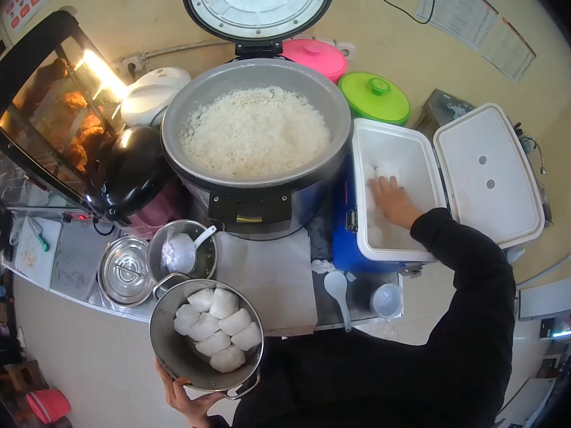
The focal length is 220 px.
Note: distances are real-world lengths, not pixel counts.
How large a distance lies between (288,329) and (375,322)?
0.242 meters

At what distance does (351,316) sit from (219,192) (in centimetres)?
47.1

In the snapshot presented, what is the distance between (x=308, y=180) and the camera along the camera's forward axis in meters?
0.331

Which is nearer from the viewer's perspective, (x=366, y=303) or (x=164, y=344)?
(x=164, y=344)

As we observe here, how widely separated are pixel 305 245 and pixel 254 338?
0.933 feet

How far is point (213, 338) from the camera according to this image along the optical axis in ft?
1.396

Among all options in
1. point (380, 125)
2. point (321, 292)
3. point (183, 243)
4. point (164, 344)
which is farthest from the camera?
point (321, 292)

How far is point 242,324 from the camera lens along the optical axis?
17.46 inches

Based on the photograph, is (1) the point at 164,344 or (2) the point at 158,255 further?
(2) the point at 158,255

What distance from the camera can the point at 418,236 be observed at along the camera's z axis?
15.15 inches

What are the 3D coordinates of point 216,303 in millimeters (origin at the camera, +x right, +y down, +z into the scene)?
(-152, 200, 446)

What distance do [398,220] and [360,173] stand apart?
0.153 m

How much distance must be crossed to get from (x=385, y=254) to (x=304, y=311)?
0.279 meters

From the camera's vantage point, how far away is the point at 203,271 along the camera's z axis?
1.809 ft

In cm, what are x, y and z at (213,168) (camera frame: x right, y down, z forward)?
(-14.7, -9.5, 43.1)

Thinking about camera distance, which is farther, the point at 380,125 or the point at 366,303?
the point at 366,303

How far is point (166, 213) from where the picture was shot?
1.699 feet

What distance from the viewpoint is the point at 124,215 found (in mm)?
395

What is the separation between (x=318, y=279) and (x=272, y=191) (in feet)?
1.129

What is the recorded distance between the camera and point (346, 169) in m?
0.465

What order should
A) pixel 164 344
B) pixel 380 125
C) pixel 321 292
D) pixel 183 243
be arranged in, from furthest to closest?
1. pixel 321 292
2. pixel 183 243
3. pixel 380 125
4. pixel 164 344

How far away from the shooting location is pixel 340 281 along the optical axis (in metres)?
0.561

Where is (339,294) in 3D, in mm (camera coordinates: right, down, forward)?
(143, 213, 545)
